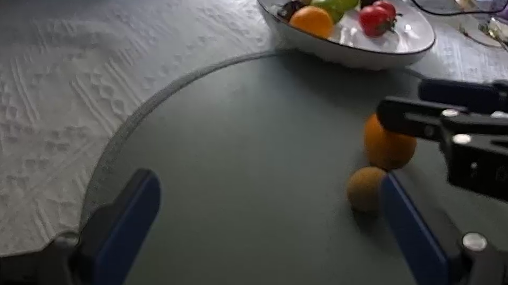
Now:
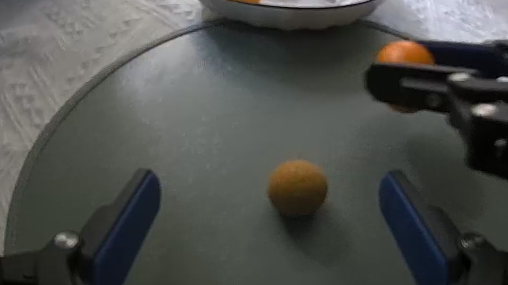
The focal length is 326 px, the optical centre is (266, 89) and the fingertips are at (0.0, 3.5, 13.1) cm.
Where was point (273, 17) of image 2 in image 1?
[341, 54]
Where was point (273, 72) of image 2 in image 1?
[338, 101]
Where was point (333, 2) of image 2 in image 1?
[384, 49]
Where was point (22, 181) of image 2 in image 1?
[103, 164]
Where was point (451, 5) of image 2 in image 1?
[475, 63]
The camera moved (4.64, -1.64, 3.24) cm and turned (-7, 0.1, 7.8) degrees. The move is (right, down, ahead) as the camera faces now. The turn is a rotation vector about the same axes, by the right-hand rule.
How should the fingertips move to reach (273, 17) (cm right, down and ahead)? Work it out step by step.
Same point in image 1: (341, 54)
Lens distortion: small
Corrected for the turn = (341, 54) rotated by (7, -0.1, -7.8) degrees = (334, 3)
Disparity in x = 334 - 273 = 61 px
Pixels from centre = 334 - 266 = 68 px
Depth = (focal length × move right - pixels from centre × move ahead) / disparity = (326 × 4.64 - 68 × 3.24) / 61 = (1512.64 - 220.32) / 61 = 1292.32 / 61 = 21.2 cm
Right of the camera = (x - centre x) × depth / focal length = (273 - 266) × 21.2 / 326 = 0.5 cm
Down from the camera = (y - centre y) × depth / focal length = (17 - 89) × 21.2 / 326 = -4.7 cm
From the fingertips = (right, down, depth) - fingertips = (0.5, -4.7, 21.2) - (0.0, 3.5, 13.1) = (0.5, -8.2, 8.1) cm
Between the fingers? no
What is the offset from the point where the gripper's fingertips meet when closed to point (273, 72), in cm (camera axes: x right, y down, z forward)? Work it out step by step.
Same point in image 1: (338, 101)
Lens distortion: small
Corrected for the turn = (338, 101) rotated by (7, -0.1, -7.8) degrees = (336, 51)
Disparity in x = 336 - 273 = 63 px
Pixels from centre = 336 - 266 = 70 px
Depth = (focal length × move right - pixels from centre × move ahead) / disparity = (326 × 4.64 - 70 × 3.24) / 63 = (1512.64 - 226.8) / 63 = 1285.84 / 63 = 20.4 cm
Right of the camera = (x - centre x) × depth / focal length = (273 - 266) × 20.4 / 326 = 0.4 cm
Down from the camera = (y - centre y) × depth / focal length = (72 - 89) × 20.4 / 326 = -1.1 cm
From the fingertips = (right, down, depth) - fingertips = (0.4, -1.1, 20.4) - (0.0, 3.5, 13.1) = (0.4, -4.6, 7.3) cm
Between the fingers? no
